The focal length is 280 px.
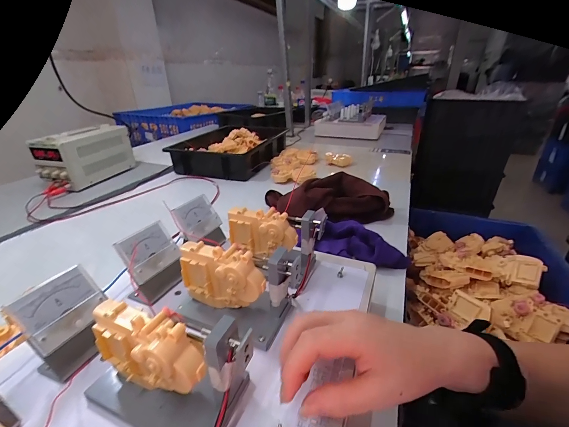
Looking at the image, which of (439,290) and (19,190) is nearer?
(439,290)

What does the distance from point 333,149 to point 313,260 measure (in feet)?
3.47

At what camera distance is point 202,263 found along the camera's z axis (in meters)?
0.30

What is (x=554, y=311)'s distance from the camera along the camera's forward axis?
1.793 feet

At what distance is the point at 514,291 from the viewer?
622mm

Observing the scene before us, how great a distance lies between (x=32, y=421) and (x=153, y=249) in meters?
0.18

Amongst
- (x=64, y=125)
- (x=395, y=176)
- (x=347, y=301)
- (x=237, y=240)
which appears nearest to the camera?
(x=347, y=301)

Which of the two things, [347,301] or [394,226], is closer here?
[347,301]

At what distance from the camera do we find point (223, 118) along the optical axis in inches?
65.77

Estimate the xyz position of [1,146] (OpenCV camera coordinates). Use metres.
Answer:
(-0.986, -0.232, 0.982)

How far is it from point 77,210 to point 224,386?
71.7 cm

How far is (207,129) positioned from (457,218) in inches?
55.06

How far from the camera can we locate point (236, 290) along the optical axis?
28.5cm

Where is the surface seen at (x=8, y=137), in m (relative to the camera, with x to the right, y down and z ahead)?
(-0.951, -0.260, 0.971)

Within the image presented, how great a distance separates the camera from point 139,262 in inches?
12.98

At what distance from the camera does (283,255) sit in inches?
11.46

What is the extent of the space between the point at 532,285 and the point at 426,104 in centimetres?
199.0

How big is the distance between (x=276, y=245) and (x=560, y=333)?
0.56 metres

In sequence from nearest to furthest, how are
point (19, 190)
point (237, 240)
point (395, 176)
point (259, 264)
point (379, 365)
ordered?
point (379, 365) → point (259, 264) → point (237, 240) → point (19, 190) → point (395, 176)

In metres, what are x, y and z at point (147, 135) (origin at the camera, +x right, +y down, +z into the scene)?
(-0.916, -0.522, 1.881)

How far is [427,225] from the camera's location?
0.85 metres

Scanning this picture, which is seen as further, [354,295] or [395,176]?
[395,176]

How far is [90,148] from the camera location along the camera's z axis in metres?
0.89
